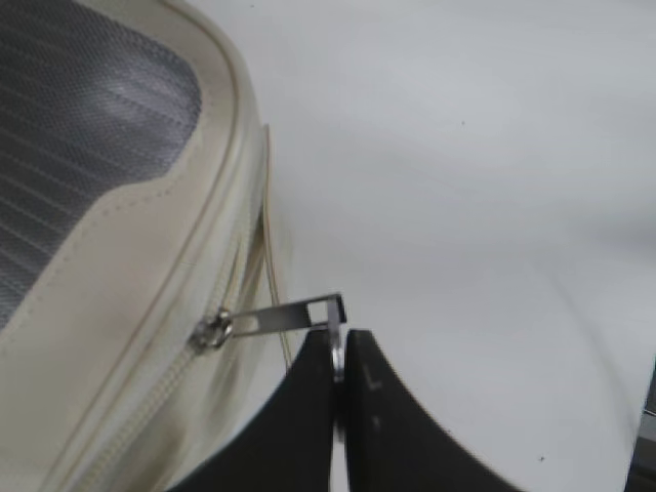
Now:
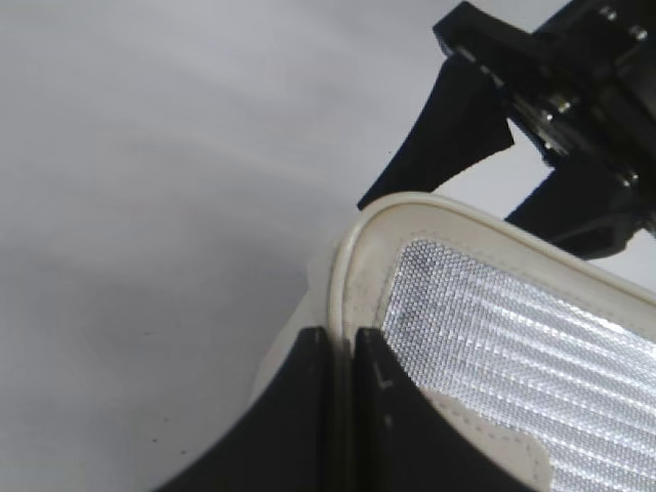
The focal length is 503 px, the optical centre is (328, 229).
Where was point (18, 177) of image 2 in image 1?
out of view
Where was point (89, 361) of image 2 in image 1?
out of view
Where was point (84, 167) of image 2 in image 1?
out of view
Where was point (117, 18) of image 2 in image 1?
out of view
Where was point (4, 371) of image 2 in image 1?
out of view
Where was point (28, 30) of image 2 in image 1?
out of view
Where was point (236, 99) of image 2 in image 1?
out of view
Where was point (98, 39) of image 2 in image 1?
out of view
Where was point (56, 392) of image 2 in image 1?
out of view
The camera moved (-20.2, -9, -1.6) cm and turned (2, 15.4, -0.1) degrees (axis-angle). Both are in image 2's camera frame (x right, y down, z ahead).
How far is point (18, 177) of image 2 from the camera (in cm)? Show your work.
Same point in image 1: out of view, so can't triangulate
Depth ≈ 27.7 cm
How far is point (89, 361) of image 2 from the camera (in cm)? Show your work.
Same point in image 1: out of view, so can't triangulate
Depth ≈ 24.6 cm
